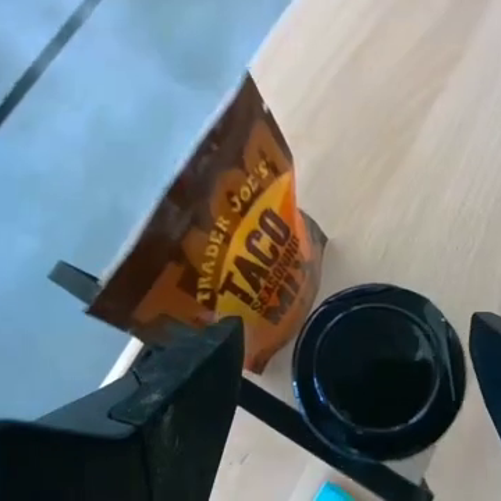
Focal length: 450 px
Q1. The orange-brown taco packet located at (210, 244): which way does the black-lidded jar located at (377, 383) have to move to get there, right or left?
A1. Left.

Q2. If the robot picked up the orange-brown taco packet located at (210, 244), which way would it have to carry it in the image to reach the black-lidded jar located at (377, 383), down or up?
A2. Down.

